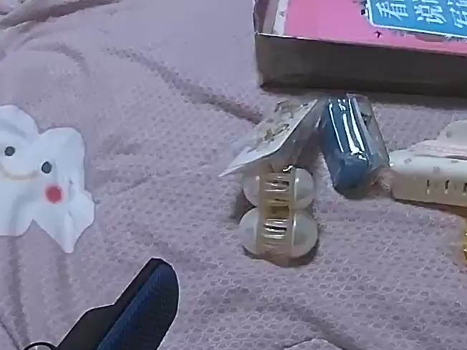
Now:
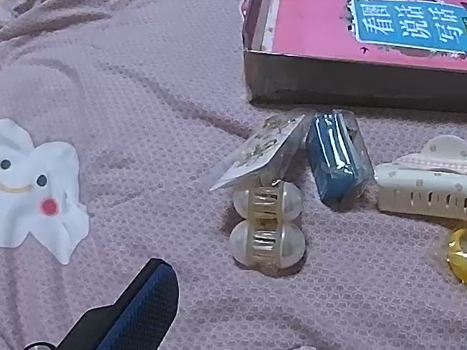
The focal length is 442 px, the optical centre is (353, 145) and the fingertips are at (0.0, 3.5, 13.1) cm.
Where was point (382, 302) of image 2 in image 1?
[397, 293]
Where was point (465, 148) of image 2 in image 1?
out of view
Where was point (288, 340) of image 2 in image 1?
[299, 332]
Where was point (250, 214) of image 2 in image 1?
[260, 201]
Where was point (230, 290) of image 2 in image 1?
[240, 279]
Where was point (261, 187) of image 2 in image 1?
[272, 174]
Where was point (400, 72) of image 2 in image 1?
[415, 57]
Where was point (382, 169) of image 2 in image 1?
[397, 156]
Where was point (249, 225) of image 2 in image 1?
[260, 212]
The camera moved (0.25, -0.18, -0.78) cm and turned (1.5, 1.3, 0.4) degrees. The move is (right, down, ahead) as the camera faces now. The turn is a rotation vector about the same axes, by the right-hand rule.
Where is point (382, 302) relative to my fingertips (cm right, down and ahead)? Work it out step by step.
Match in image 1: (397, 293)
Lens distortion: small
With the camera's turn undone = (397, 293) rotated by (-1.5, -1.3, -0.4) degrees = (388, 305)
Parallax in x = 388 - 382 = 6 px, too small to triangulate
Depth ≈ 20.7 cm
Right of the camera ≈ 1.4 cm
Down from the camera ≈ 7.7 cm
From the fingertips = (right, down, depth) - fingertips = (1.4, 7.7, 20.7) - (0.0, 3.5, 13.1) = (1.4, 4.2, 7.6) cm
Is that point where the fingertips would close? no
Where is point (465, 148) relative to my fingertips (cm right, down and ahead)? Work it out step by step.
Match in image 1: out of view, so can't triangulate
Depth ≈ 24.7 cm
Right of the camera = (x - centre x) · depth / focal length = (465 - 353) · 24.7 / 442 = 6.3 cm
Down from the camera = (y - centre y) · depth / focal length = (148 - 145) · 24.7 / 442 = 0.2 cm
From the fingertips = (right, down, depth) - fingertips = (6.3, 0.2, 24.7) - (0.0, 3.5, 13.1) = (6.3, -3.3, 11.6) cm
Is that point where the fingertips would close? no
